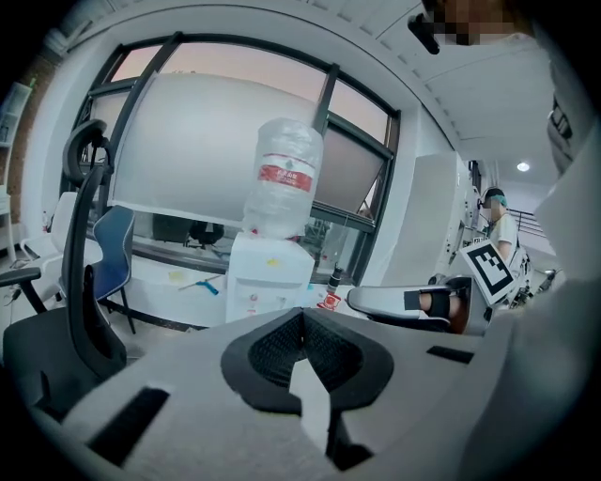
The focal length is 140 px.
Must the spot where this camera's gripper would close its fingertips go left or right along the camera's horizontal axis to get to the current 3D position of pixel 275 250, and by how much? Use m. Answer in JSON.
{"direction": "left", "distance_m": 0.092}

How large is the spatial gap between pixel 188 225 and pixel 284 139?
133.9 centimetres

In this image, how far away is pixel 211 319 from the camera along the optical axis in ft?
2.631

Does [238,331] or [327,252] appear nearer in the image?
[238,331]

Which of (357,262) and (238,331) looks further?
(357,262)

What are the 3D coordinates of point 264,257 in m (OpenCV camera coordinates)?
(-0.117, 0.064, 0.452)

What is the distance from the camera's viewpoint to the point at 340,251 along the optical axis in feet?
5.468

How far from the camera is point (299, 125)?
0.424 meters

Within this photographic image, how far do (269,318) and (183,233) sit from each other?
1.626 metres

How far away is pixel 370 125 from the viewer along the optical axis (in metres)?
1.218

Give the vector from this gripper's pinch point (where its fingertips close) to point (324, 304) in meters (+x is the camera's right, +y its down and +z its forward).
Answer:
(0.150, 0.384, 0.764)

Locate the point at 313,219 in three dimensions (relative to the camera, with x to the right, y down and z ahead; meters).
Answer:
(0.129, -0.192, 1.411)

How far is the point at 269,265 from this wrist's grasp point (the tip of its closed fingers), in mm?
372

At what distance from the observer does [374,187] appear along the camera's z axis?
141.6cm

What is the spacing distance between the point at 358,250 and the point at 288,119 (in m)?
1.473

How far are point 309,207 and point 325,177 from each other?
81.0 cm

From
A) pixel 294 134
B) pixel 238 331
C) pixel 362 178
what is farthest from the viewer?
pixel 362 178

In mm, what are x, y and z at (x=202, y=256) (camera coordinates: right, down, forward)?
(-880, 167, 1123)

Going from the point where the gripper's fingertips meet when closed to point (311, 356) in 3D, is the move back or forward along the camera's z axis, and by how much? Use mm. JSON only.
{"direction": "back", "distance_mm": 21}

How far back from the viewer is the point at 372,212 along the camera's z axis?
1.442 m

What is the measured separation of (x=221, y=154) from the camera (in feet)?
2.956

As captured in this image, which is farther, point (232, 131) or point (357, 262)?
point (357, 262)

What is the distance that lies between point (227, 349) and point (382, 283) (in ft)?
4.841

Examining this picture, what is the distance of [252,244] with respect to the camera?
1.514 feet

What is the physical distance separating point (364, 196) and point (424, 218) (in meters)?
0.640

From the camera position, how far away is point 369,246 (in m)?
1.453

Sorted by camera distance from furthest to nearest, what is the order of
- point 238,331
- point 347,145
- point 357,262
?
point 357,262 → point 347,145 → point 238,331
